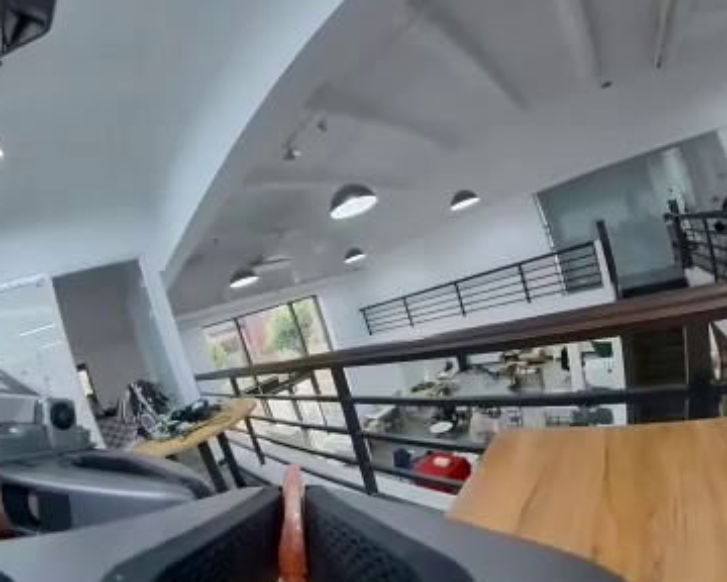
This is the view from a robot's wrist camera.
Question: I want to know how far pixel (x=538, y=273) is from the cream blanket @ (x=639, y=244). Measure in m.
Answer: I can't see the cream blanket here.

Question: From this vantage point, how far off is the thin orange-red shrimp in m?
Answer: 0.08 meters

Question: Estimate the true distance between pixel (x=564, y=253) and pixel (x=540, y=114). Measure in m.
Answer: 2.27 meters

Question: Which object, pixel (x=227, y=289) or pixel (x=447, y=340), has more distance to the camera?
Answer: pixel (x=227, y=289)

